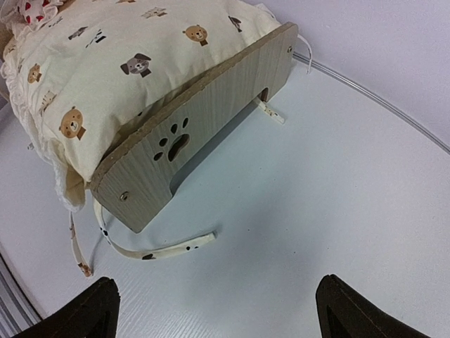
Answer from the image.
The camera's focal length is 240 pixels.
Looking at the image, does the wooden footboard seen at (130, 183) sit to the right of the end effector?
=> No
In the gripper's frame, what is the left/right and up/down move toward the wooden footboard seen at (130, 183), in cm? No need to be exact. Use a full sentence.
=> It's 9 centimetres left and 3 centimetres down in the gripper's frame.
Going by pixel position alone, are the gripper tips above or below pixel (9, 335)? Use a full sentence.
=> The gripper tips appear above pixel (9, 335) in the picture.
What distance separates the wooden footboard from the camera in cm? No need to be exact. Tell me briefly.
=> I'd say 23 centimetres.
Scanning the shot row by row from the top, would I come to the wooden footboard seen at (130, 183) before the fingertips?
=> Yes.
